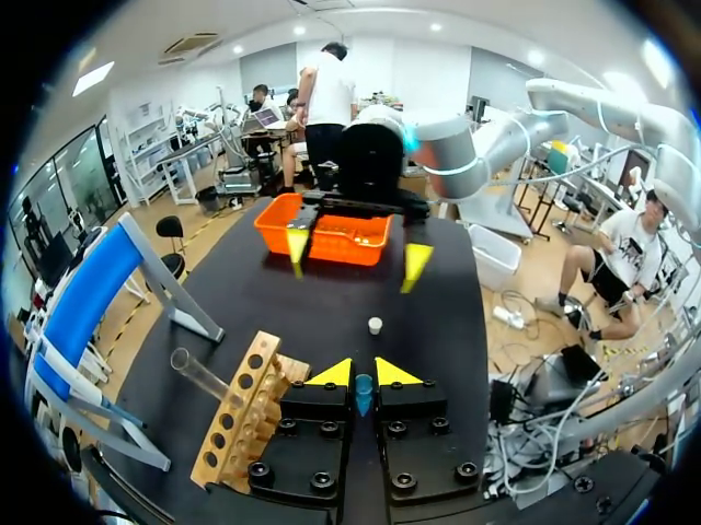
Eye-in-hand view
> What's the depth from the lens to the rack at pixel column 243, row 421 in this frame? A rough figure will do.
21 centimetres
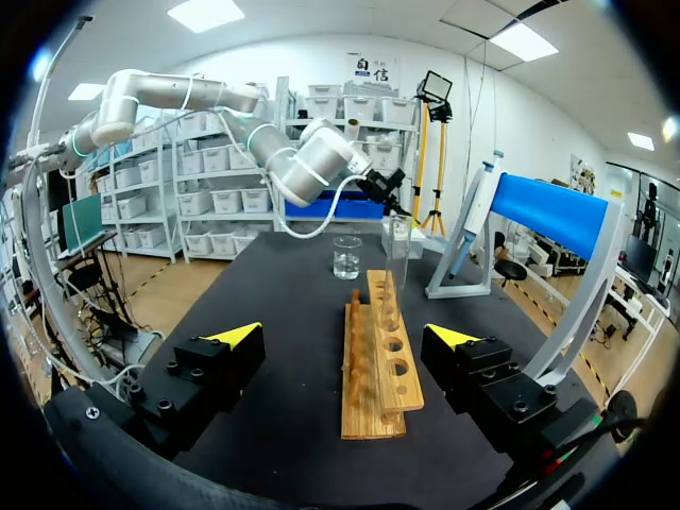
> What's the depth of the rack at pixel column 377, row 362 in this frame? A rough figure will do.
19 centimetres
